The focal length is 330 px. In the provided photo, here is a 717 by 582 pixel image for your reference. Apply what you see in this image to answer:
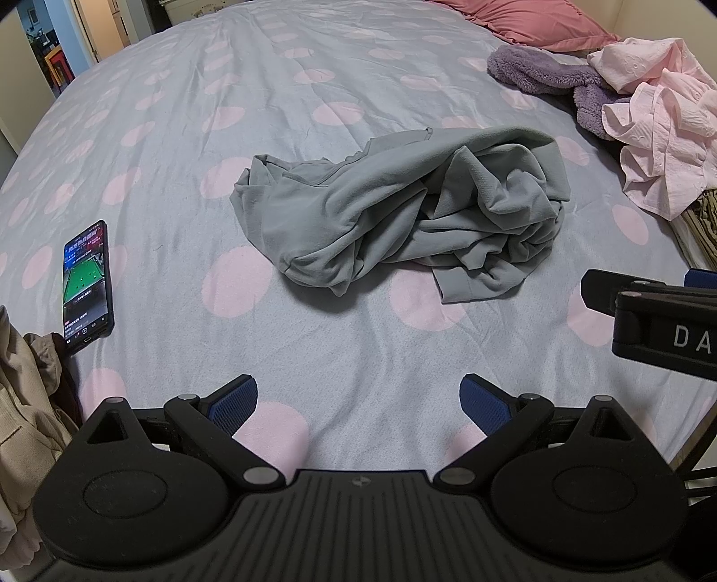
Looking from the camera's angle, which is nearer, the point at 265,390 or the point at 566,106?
the point at 265,390

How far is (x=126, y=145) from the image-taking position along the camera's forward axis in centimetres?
42.6

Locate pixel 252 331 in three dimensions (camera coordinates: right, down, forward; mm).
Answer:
(-95, 27, 280)

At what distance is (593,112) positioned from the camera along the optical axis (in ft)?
1.302

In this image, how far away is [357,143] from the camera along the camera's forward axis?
392 millimetres

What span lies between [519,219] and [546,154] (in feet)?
0.233

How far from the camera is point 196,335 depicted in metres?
0.277

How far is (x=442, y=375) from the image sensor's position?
265 millimetres

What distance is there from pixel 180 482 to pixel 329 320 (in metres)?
0.234

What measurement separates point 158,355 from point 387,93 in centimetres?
48.3

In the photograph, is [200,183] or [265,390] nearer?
[265,390]

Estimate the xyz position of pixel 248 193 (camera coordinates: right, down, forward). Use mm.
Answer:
(-106, -100, 290)

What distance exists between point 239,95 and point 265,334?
0.440 meters

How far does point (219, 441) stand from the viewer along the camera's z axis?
7.3 centimetres

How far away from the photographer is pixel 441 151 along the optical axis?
0.778 feet

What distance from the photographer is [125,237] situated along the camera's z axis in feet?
1.078

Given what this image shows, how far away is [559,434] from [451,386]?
7.18 inches

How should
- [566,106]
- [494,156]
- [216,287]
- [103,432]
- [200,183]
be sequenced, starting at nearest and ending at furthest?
1. [103,432]
2. [494,156]
3. [216,287]
4. [200,183]
5. [566,106]

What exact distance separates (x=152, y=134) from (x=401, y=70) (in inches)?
17.79

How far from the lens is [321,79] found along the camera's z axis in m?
0.486

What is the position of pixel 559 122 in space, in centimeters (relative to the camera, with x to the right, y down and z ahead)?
(34.4, -31.2, 45.3)

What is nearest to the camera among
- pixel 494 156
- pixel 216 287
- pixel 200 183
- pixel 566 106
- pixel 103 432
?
pixel 103 432

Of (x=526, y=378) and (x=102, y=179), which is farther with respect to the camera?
(x=102, y=179)
